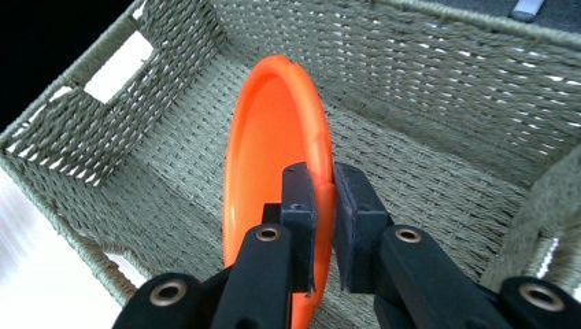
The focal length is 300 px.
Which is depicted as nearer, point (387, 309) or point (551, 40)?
point (387, 309)

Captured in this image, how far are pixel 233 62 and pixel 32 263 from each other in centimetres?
33.7

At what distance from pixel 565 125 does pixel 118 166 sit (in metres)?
0.425

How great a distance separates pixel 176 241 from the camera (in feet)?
0.989

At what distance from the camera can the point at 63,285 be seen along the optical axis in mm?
321

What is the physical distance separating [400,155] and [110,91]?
40.5cm

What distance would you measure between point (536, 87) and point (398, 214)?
0.435 feet

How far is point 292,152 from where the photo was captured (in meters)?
0.191

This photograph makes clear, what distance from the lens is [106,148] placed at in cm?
33.2

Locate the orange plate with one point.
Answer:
(274, 158)

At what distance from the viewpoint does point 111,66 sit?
1.477 feet

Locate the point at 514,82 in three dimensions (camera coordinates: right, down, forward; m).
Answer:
(0.153, -0.055, 0.201)

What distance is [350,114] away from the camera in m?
0.307

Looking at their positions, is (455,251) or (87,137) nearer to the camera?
(455,251)

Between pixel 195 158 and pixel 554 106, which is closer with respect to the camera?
pixel 554 106

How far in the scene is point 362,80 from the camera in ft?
0.977

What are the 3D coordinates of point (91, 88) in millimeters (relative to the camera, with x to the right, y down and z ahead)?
(-299, -114, 444)

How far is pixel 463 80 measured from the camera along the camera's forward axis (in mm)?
223
